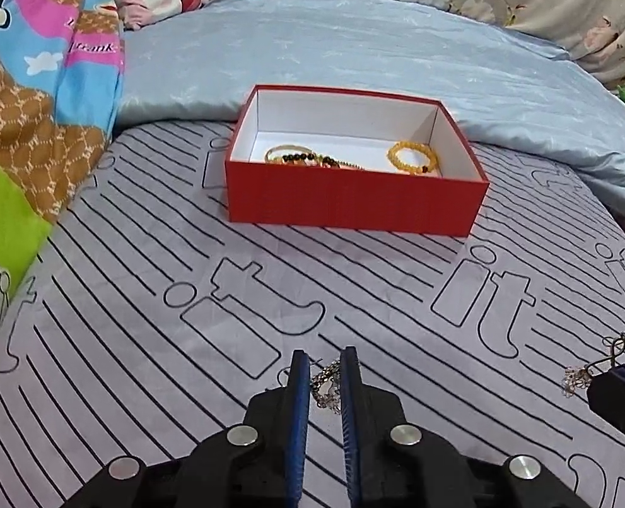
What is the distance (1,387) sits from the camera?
20.3 cm

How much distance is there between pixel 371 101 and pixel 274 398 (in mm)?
417

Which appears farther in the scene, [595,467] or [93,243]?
[93,243]

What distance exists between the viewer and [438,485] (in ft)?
0.197

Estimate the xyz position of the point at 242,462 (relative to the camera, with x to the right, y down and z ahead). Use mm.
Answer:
(-15, 44, 72)

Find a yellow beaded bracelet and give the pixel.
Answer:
(413,156)

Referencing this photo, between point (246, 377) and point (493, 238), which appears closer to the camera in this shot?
point (246, 377)

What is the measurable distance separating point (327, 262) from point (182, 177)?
7.39 inches

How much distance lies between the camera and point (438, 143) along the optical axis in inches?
17.36

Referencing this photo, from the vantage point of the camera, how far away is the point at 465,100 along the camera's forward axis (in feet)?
1.734

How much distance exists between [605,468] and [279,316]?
0.275m

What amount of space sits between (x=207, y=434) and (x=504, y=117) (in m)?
0.558

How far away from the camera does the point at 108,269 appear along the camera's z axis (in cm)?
29.2

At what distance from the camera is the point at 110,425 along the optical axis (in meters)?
0.205

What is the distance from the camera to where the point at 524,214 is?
15.19 inches

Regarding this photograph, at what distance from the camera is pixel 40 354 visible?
0.749 feet

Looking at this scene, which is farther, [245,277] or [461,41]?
[461,41]

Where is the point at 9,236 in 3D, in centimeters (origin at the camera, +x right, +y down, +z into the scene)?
(-28.1, -1.7, 27.8)
